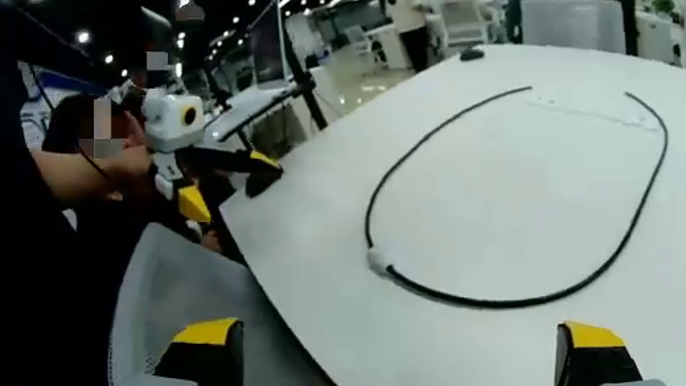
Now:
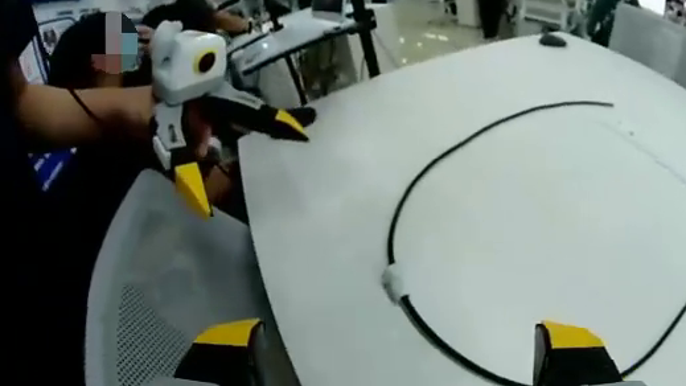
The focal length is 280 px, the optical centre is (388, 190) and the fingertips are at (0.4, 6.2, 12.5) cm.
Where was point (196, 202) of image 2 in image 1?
[199, 213]
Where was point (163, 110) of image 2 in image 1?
[159, 157]
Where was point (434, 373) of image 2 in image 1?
[433, 321]
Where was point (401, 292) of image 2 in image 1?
[384, 264]
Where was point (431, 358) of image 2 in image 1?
[426, 308]
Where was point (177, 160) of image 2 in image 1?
[179, 186]
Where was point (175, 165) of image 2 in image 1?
[177, 190]
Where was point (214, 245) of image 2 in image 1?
[220, 283]
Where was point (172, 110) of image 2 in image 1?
[167, 156]
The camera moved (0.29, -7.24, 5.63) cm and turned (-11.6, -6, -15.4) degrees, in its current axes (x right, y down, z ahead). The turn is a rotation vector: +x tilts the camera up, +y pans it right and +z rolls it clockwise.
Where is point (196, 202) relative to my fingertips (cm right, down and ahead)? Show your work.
In image 1: (199, 213)
Lens distortion: too large to triangulate
Depth by eye ≈ 19.8 cm
Right of the camera ≈ -16.4 cm
Down from the camera ≈ 1.0 cm
From the fingertips = (right, down, depth) − fingertips = (-16.4, 1.0, 19.8) − (0.4, 6.2, 12.5) = (-16.8, -5.2, 7.3) cm
Between the fingers? no
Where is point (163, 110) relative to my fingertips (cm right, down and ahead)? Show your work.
In image 1: (159, 157)
Lens distortion: too large to triangulate
Depth by eye ≈ 19.3 cm
Right of the camera ≈ -21.4 cm
Down from the camera ≈ -7.6 cm
From the fingertips = (right, down, depth) − fingertips = (-21.4, -7.6, 19.3) − (0.4, 6.2, 12.5) = (-21.8, -13.8, 6.8) cm
Between the fingers? no
